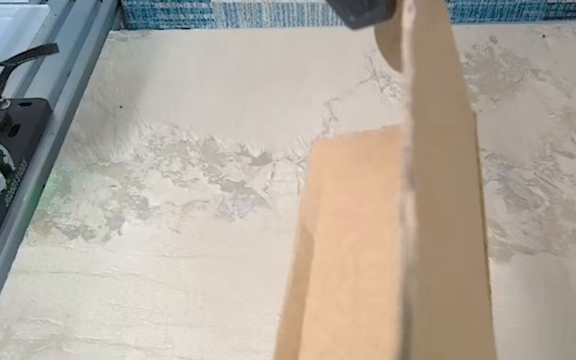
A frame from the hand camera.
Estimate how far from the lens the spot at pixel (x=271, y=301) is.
31 centimeters
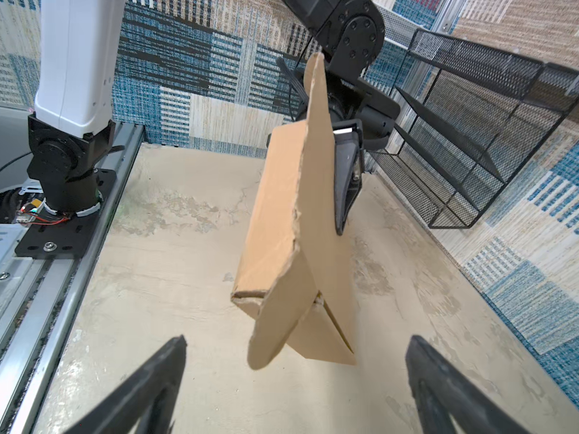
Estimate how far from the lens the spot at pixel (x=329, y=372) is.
32 centimeters
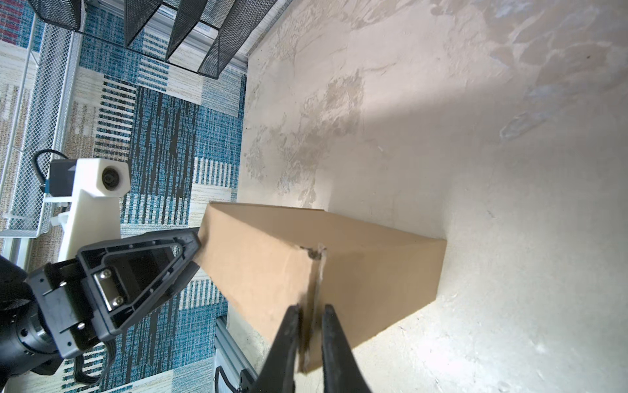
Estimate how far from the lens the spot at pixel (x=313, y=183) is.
34 centimeters
